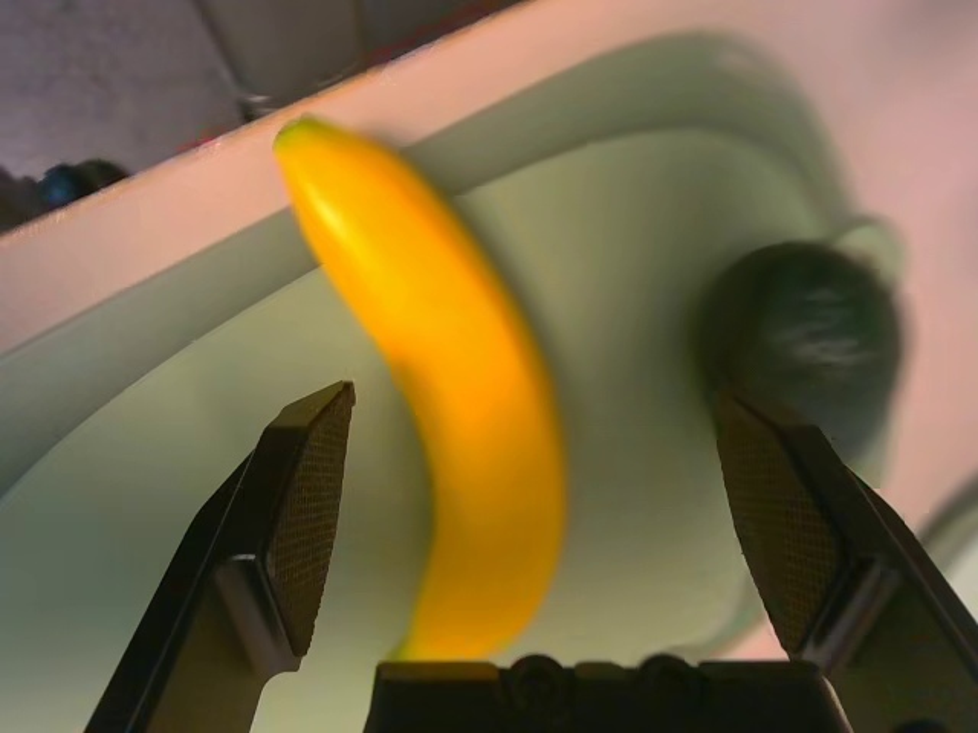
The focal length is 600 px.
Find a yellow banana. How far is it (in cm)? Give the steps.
Pixel: (460, 443)
Edge pixels: (382, 146), (505, 646)
Span in the image = √((505 − 382)² + (646 − 146)²) = 515 px
Physical span ≈ 15.0 cm
Distance from the camera = focal length × physical span / span in the image = 600 × 15.0 / 515 = 17.5 cm
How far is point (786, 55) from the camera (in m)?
0.194
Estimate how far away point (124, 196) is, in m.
0.143
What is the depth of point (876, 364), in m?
0.164
